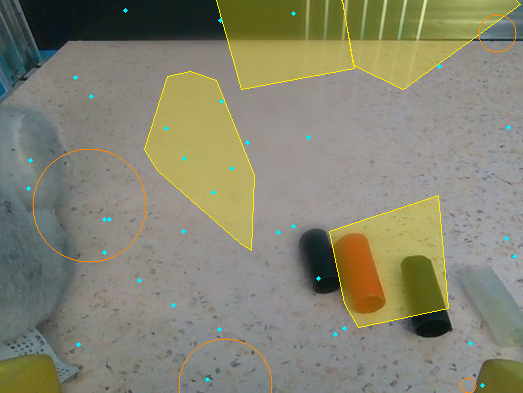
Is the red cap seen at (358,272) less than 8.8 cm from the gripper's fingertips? No.
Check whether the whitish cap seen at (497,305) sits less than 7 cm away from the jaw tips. No.
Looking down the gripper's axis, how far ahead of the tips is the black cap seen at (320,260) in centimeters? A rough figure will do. 11 cm.
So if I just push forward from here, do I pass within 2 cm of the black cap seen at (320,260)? No.
